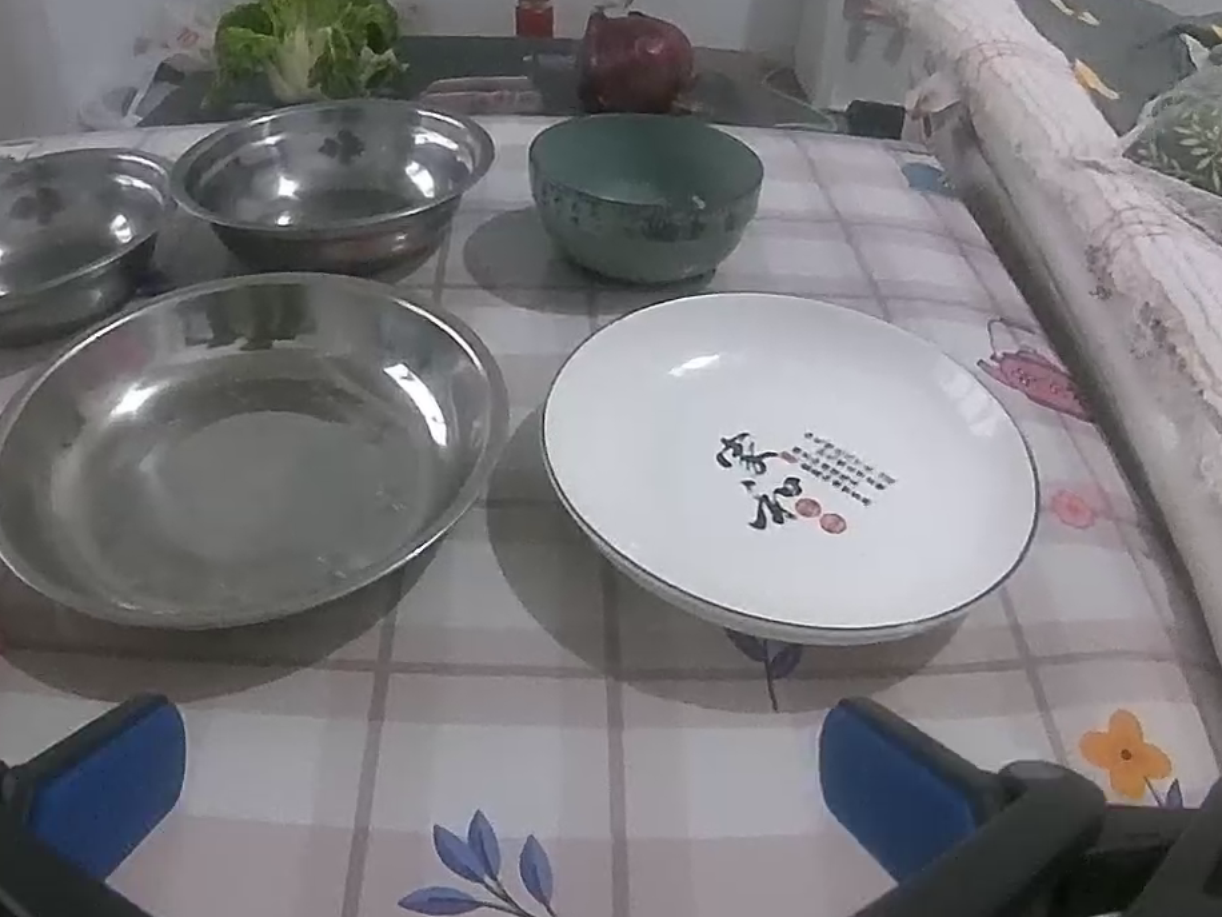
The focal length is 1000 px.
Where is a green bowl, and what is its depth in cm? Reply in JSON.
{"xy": [666, 179], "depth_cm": 52.0}
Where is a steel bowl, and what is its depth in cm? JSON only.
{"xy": [354, 184], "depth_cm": 53.3}
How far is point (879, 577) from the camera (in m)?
0.33
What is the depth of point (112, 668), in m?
0.32
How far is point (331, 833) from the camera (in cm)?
27.4
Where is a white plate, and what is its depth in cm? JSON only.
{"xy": [791, 469], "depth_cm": 37.7}
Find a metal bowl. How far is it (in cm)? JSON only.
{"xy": [243, 450], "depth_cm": 39.6}
